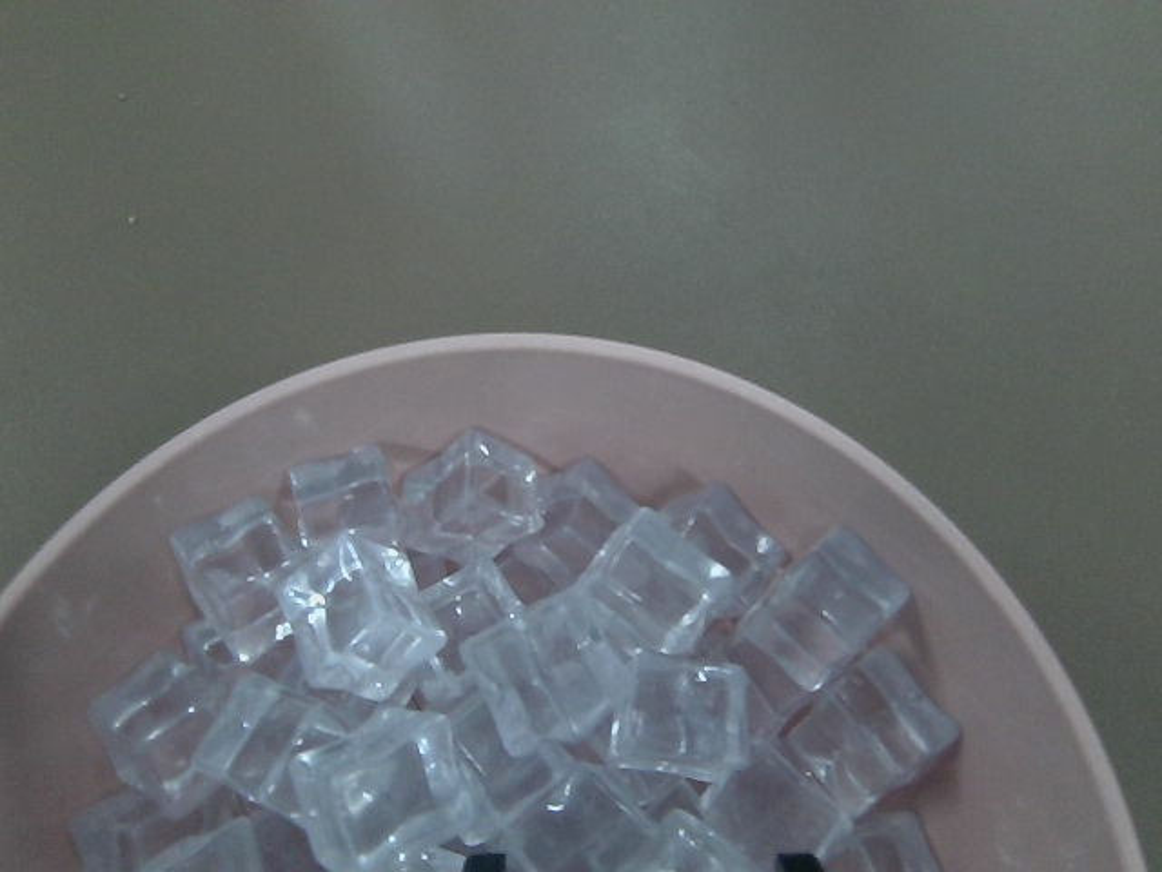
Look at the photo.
Euclidean the bowl at pixel (x=1026, y=798)–the ice cube at pixel (x=874, y=734): 2.9 cm
the ice cube at pixel (x=874, y=734) breadth: 2.8 cm
camera depth of the bowl at pixel (x=1026, y=798): 16.2 cm
camera depth of the ice cube at pixel (x=874, y=734): 17.2 cm
